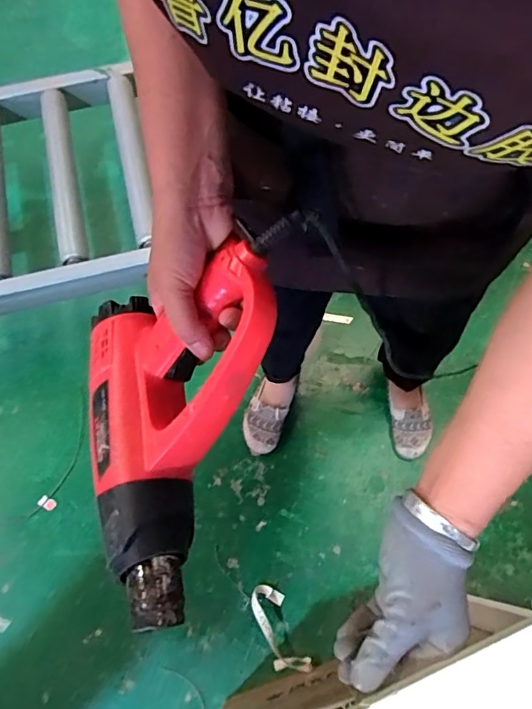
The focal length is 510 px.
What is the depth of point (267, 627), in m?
1.015
